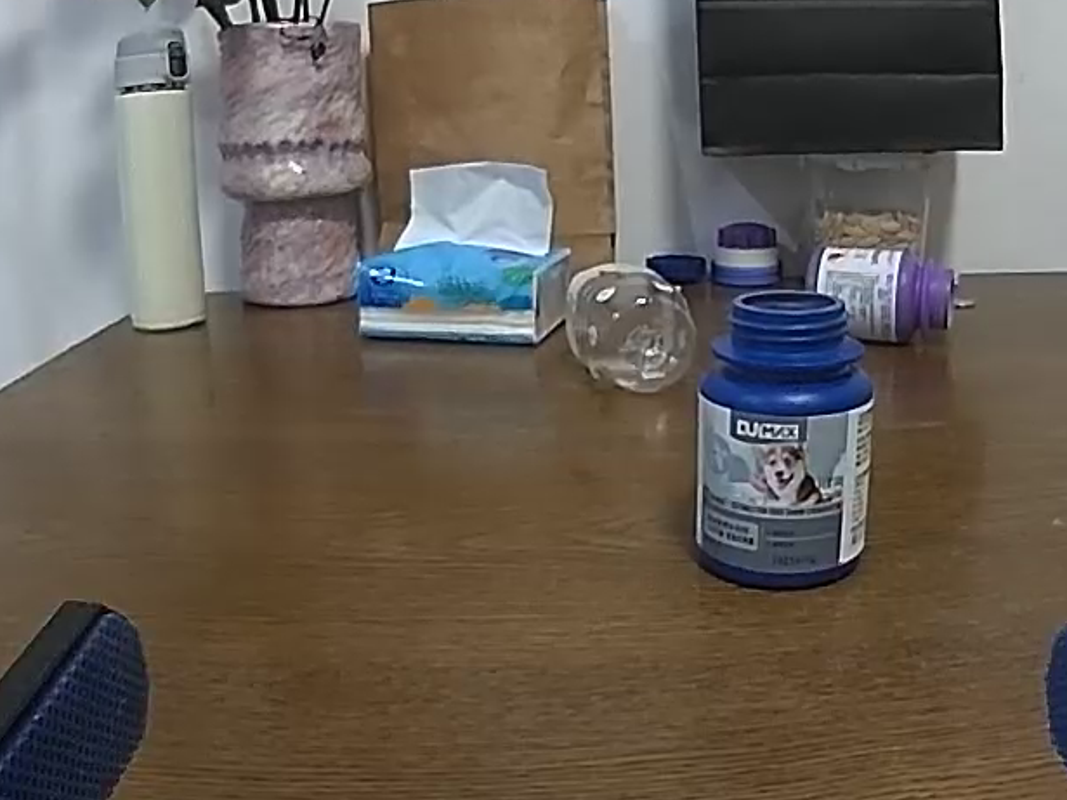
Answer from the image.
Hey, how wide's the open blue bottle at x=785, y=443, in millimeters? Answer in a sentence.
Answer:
A grasp on the open blue bottle at x=785, y=443 requires a jaw opening of about 61 millimeters.
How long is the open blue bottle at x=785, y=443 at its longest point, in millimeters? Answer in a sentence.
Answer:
Physically, the open blue bottle at x=785, y=443 is about 105 millimeters in length.
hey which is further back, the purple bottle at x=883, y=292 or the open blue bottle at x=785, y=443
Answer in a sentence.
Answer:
Between the purple bottle at x=883, y=292 and the open blue bottle at x=785, y=443, the more distant from the lens is the purple bottle.
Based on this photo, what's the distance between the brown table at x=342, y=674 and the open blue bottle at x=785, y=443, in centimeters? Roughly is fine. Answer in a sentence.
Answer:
The estimated distance from the open blue bottle at x=785, y=443 to the brown table at x=342, y=674 is 16 centimeters.
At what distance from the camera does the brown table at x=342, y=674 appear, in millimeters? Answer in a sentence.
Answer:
Seen from the camera, the brown table at x=342, y=674 lies at a depth of 312 millimeters.
